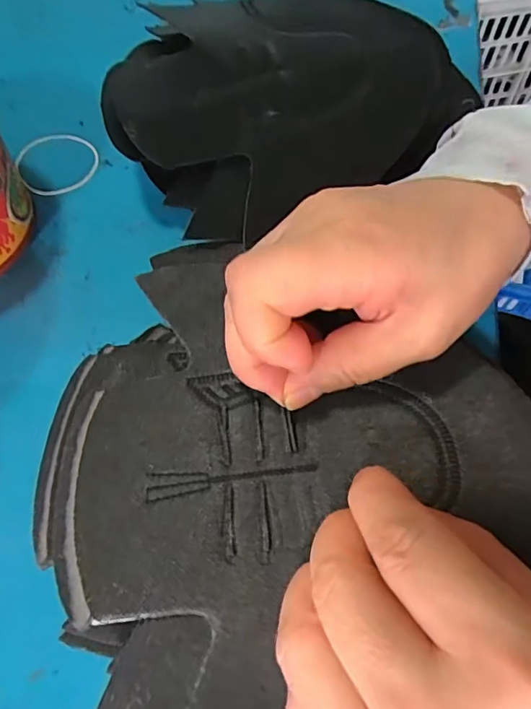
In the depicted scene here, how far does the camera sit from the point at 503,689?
116 mm

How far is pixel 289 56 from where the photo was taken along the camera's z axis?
0.32 m

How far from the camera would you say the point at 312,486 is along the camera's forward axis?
20.0cm

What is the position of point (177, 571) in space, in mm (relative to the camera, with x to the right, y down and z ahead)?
(-31, 78, 187)

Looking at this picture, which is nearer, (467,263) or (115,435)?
(467,263)

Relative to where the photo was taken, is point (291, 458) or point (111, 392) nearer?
point (291, 458)

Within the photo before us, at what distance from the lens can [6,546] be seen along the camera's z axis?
0.25 meters

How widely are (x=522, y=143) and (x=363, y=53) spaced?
0.515ft

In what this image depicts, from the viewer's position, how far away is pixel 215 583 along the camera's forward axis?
7.29 inches

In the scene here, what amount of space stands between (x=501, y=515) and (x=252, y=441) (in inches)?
3.83

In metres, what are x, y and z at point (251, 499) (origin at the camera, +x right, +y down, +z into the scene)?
(-0.005, 0.055, 0.198)

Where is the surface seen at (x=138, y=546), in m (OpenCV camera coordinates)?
(-0.047, 0.070, 0.192)

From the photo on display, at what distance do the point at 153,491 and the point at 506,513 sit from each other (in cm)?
13.4

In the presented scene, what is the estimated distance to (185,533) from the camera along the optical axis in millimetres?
194

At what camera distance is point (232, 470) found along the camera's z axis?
7.98 inches

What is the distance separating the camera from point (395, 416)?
212 mm

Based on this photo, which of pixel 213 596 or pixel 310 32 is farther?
pixel 310 32

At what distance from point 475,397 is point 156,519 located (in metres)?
0.14

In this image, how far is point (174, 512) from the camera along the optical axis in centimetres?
19.7

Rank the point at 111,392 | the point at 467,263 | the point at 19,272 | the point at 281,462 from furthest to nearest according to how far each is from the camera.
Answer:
the point at 19,272, the point at 111,392, the point at 281,462, the point at 467,263

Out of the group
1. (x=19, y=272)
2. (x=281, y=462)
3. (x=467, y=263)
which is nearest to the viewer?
(x=467, y=263)

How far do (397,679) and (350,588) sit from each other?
0.92 inches

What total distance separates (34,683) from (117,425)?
118 mm
